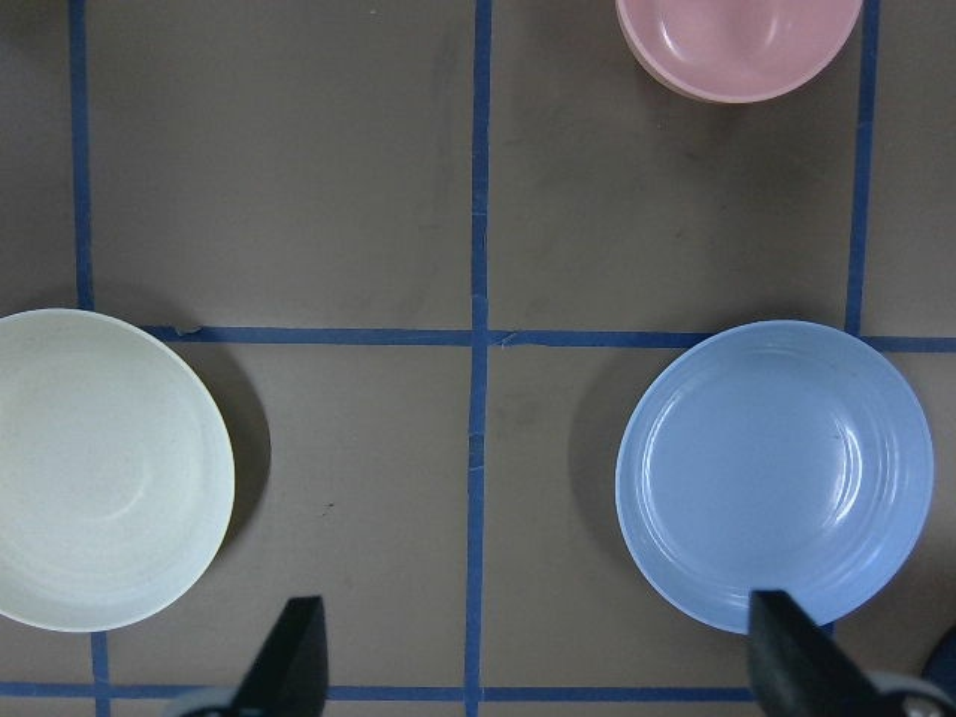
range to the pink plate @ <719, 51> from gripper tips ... 15 in
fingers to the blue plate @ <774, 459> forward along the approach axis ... 11 in
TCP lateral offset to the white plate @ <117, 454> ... Left: 10 in
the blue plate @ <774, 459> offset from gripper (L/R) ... Right: 7 in
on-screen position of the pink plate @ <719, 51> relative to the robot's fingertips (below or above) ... Above
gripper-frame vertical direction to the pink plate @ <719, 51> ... Up
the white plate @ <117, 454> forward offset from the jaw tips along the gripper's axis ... 11 in
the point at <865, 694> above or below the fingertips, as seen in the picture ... Below
